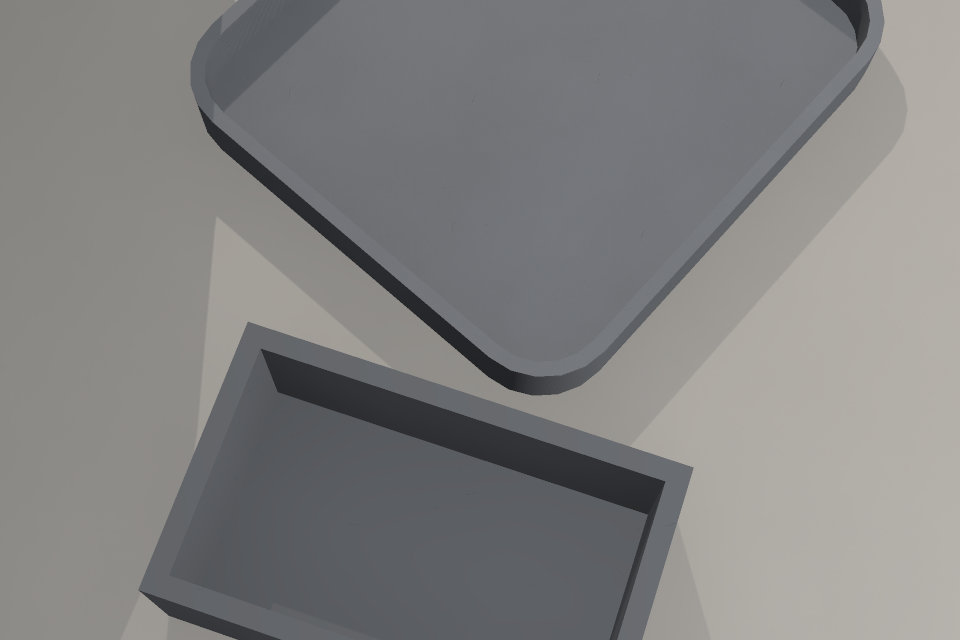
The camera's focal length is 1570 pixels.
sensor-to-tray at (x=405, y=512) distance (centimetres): 50
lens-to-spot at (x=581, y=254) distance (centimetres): 53
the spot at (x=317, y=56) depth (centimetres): 56
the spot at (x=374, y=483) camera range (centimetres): 51
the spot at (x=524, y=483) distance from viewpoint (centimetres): 51
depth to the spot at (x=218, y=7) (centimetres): 57
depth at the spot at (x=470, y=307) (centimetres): 53
